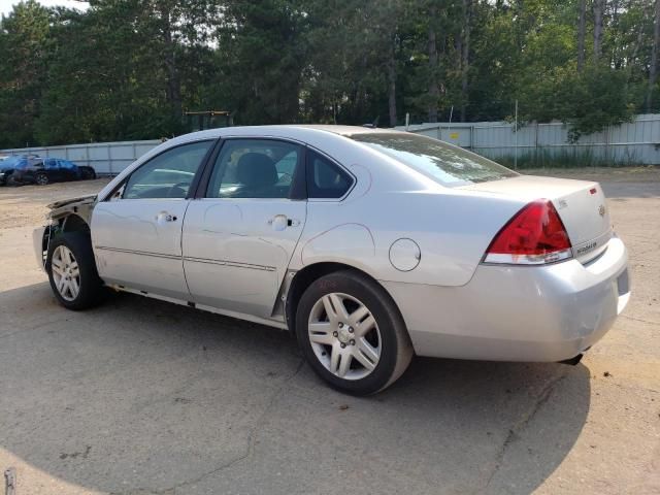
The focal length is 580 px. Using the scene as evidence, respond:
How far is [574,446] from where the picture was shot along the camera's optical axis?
2.91 m

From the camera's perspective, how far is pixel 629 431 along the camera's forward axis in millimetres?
3018

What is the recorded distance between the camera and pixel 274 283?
12.2ft

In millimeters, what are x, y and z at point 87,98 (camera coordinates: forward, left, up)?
(43844, 18264, 11207)

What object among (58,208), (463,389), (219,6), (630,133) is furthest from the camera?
(219,6)

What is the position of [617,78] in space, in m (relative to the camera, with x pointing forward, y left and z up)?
(24.17, -11.91, 6.99)

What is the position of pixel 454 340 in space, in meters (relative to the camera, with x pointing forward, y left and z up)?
(3.09, -0.66, -0.50)

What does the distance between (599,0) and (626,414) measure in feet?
111

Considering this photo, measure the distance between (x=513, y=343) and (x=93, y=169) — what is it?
110ft

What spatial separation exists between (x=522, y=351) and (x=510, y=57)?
124 feet

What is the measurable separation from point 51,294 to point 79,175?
28075mm

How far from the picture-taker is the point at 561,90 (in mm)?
25219

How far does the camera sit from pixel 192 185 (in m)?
4.29

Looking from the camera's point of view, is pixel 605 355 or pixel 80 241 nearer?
pixel 605 355

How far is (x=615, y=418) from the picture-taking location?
316 cm

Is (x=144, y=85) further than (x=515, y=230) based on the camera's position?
Yes

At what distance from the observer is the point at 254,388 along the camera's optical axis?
12.1 feet

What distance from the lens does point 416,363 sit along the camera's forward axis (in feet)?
13.1

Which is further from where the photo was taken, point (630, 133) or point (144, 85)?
point (144, 85)

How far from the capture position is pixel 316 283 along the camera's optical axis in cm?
350

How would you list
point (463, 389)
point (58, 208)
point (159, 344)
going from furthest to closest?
point (58, 208) > point (159, 344) > point (463, 389)

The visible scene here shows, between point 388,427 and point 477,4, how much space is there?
37816mm

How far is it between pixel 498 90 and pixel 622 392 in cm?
3635
